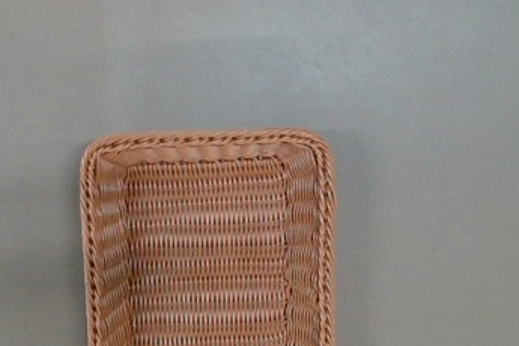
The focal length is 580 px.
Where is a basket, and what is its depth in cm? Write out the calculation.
Position in the image: (206, 227)
Endpoints: (87, 301), (330, 295)
Size in pixels = √((330 − 87)² + (301 − 295)²) = 243 px
Real size ≈ 24.0 cm
Depth = focal length × real size ÷ size in pixels = 580 × 24.0 ÷ 243 = 57.3 cm
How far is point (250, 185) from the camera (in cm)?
61.7
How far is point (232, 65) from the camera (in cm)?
60.7
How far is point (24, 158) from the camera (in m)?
0.62
